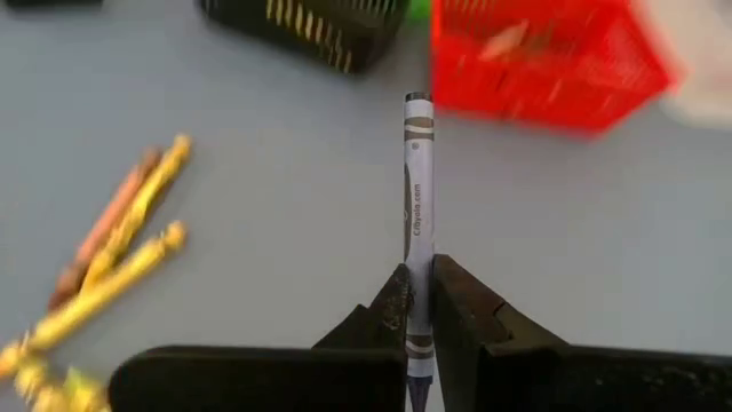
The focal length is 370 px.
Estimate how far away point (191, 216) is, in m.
0.189
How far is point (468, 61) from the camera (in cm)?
21.4
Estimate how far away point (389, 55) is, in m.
0.286
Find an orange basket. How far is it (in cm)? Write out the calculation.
Pixel: (580, 73)
Edge pixels: (432, 69), (663, 69)
Apparent size = 663 - 432 = 231 px
Physical size ≈ 14.5 cm
Distance = focal length · physical size / apparent size = 370 · 14.5 / 231 = 23.2 cm
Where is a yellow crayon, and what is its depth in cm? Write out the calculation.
Pixel: (176, 155)
Edge pixels: (82, 292), (188, 138)
Apparent size = √((188 - 82)² + (292 - 138)²) = 187 px
Physical size ≈ 9.4 cm
Distance = focal length · physical size / apparent size = 370 · 9.4 / 187 = 18.6 cm
